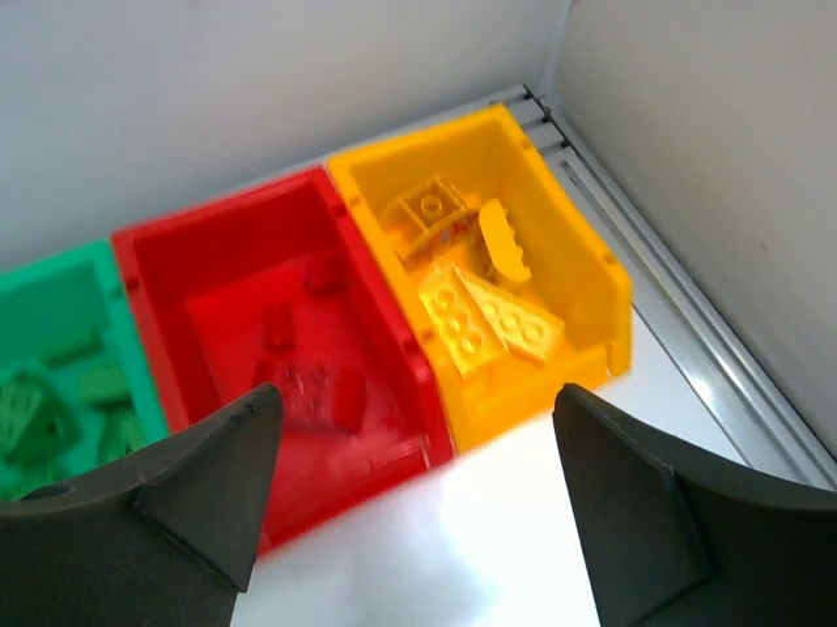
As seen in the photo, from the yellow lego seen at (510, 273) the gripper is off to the left.
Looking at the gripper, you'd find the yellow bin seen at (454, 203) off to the right in this shot.
